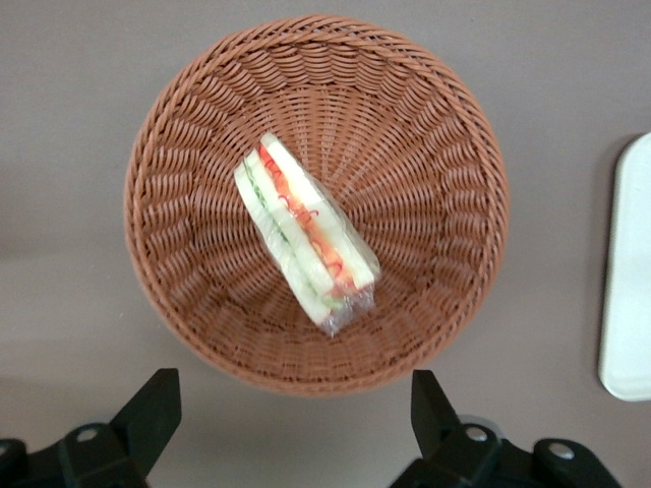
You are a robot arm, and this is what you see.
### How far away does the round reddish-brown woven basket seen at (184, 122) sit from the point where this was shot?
29.3cm.

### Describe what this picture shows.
A wrapped sandwich lies in a round woven basket on a grey surface, with two black gripper fingers at the bottom and part of a white object at the right edge.

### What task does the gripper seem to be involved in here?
moving a sandwich into or out of a basket

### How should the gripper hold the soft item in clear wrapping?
gently by its sides, without squashing it

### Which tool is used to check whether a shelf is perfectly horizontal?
a spirit level

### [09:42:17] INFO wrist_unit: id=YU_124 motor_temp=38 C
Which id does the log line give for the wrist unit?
The wrist unit's id is YU_124.

